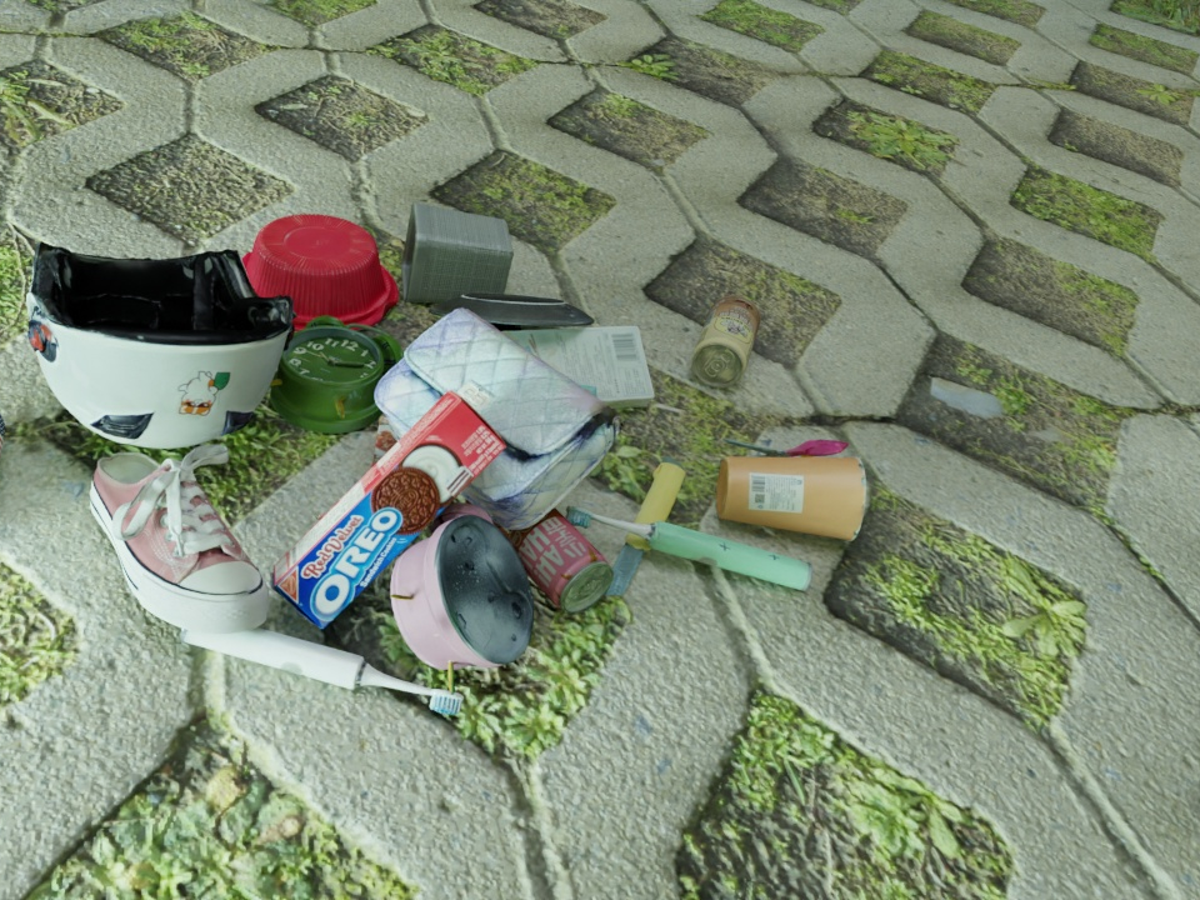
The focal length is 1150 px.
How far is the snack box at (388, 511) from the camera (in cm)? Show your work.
Edges: (292, 604), (480, 416)
Real size ≈ 20.8 cm
Size in the image = √((480 − 292)² + (604 − 416)²) = 266 px
Depth = focal length × real size ÷ size in the image = 1150 × 20.8 ÷ 266 = 89.9 cm
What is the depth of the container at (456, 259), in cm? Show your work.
Edges: (403, 254), (512, 254)
Real size ≈ 12.5 cm
Size in the image = 512 − 403 = 109 px
Depth = focal length × real size ÷ size in the image = 1150 × 12.5 ÷ 109 = 131.9 cm
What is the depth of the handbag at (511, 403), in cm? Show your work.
Edges: (406, 348), (576, 488)
Real size ≈ 19.0 cm
Size in the image = √((576 − 406)² + (488 − 348)²) = 220 px
Depth = focal length × real size ÷ size in the image = 1150 × 19.0 ÷ 220 = 99.3 cm
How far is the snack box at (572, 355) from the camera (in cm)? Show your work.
Edges: (505, 335), (638, 328)
Real size ≈ 13.7 cm
Size in the image = √((638 − 505)² + (335 − 328)²) = 133 px
Depth = focal length × real size ÷ size in the image = 1150 × 13.7 ÷ 133 = 118.5 cm
